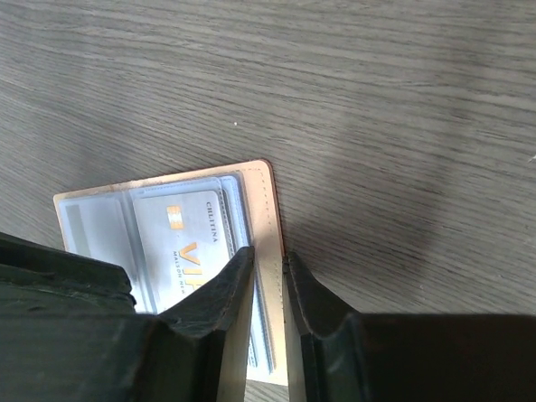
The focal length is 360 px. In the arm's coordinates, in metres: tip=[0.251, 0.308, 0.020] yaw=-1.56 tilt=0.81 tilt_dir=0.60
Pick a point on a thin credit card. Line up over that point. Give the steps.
Thin credit card: pixel (184, 235)
Going straight down, the gripper lands at: (269, 257)
Error right in the image ≈ -0.045 m
Error up in the image ≈ 0.003 m
Image right, in the arm's axes = (cos(yaw), sin(yaw)) = (cos(-1.56), sin(-1.56)) = (0.011, -1.000)
Image up, in the arm's axes = (-sin(yaw), cos(yaw)) = (1.000, 0.011)
Move = error right × image right + error up × image up = -0.045 × (0.011, -1.000) + 0.003 × (1.000, 0.011) = (0.003, 0.045) m
Target = tip + move = (0.251, 0.308) + (0.003, 0.045) = (0.254, 0.353) m
Distance to move = √(0.003² + 0.045²) = 0.045 m
Lined up before moving (within 0.02 m)? 0.045 ≥ 0.02, so no
